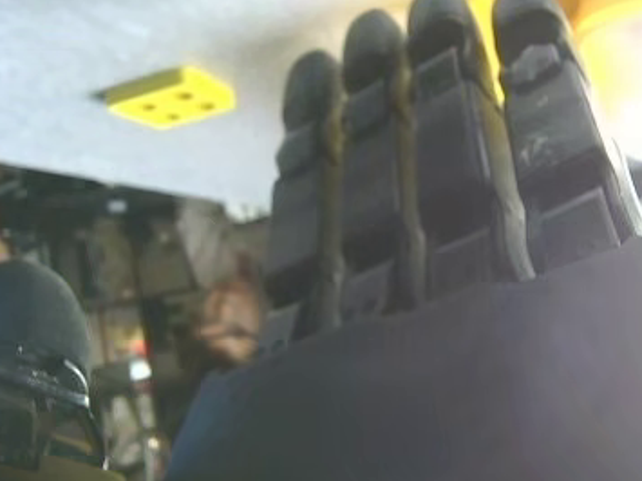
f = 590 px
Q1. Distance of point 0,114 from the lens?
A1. Approx. 0.253 m

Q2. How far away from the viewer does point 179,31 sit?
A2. Approx. 0.211 m

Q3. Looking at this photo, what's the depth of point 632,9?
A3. Approx. 0.202 m

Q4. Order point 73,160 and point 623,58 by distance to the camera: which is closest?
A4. Point 623,58

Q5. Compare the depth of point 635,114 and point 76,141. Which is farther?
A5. Point 76,141

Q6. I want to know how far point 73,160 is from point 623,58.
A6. Approx. 0.268 m

